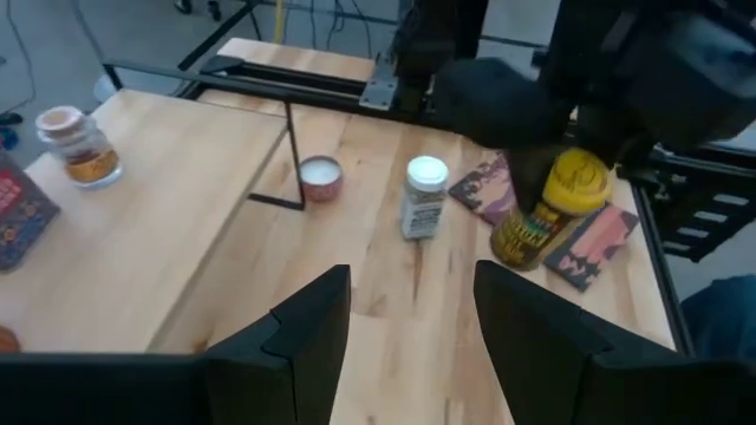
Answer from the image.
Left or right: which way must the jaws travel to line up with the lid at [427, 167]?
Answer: My answer: right.
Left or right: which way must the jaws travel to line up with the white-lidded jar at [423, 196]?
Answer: My answer: right.
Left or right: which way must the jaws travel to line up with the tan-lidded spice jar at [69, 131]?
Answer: My answer: left.
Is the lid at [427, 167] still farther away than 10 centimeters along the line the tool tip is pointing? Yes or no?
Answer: yes
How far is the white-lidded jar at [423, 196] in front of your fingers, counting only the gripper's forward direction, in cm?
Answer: 31.3 centimeters from the fingertips.
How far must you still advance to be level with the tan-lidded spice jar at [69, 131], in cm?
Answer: 20.0 centimeters ahead.
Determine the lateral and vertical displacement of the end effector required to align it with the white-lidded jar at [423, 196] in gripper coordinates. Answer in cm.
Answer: It's 3.6 centimeters right and 7.0 centimeters down.
